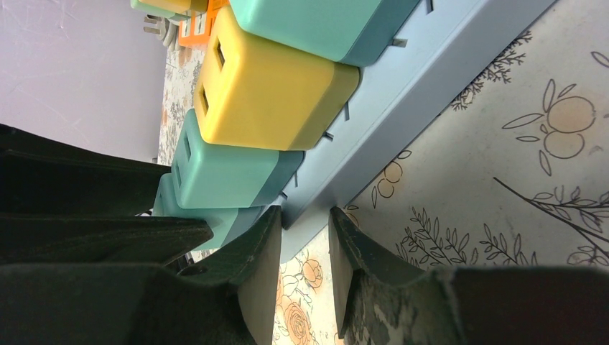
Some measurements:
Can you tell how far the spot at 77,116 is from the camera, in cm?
54.3 cm from the camera.
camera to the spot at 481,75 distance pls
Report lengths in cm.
About 10.0 cm.
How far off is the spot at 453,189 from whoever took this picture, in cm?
That's 10.8 cm.
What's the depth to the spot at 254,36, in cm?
Roughly 8.2 cm from the viewpoint.
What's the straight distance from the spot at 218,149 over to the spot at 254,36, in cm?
Somewhere around 4.4 cm.
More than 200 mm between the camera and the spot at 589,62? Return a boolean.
false
